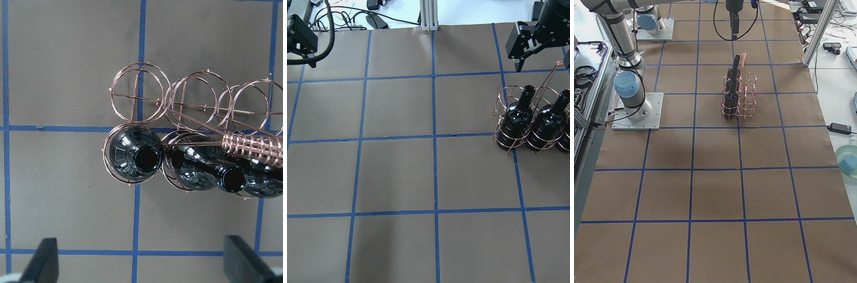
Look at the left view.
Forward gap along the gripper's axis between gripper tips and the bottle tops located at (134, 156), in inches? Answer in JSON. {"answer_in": 3.8}
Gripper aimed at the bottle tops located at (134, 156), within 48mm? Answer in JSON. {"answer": true}
